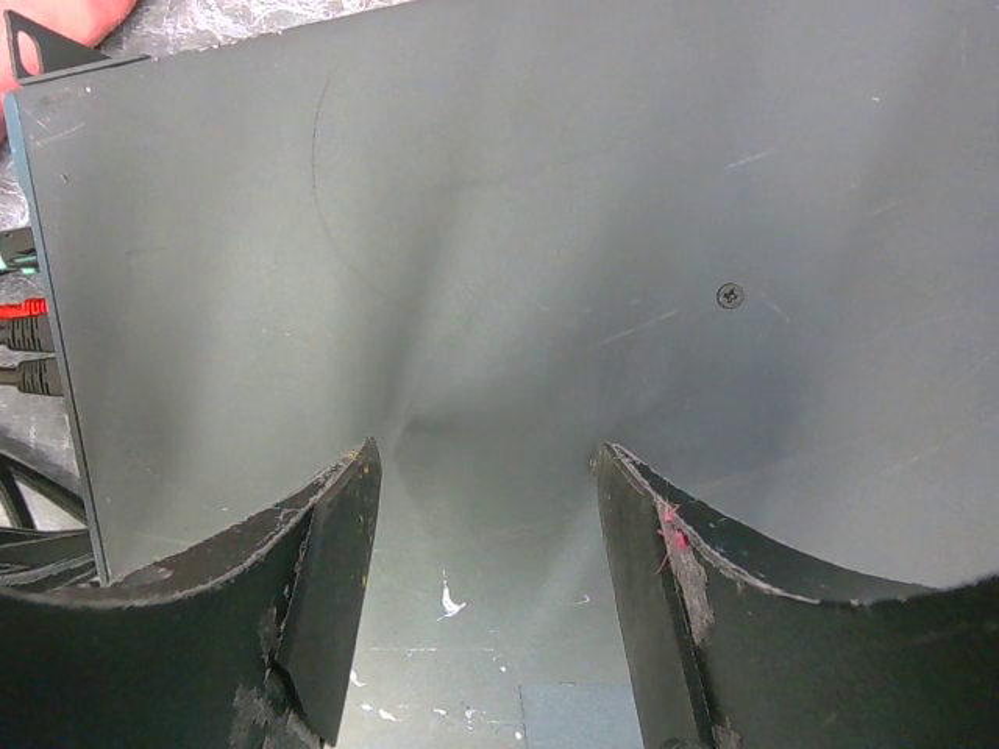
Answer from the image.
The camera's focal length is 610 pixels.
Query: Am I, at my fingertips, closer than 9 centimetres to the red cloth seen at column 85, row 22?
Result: No
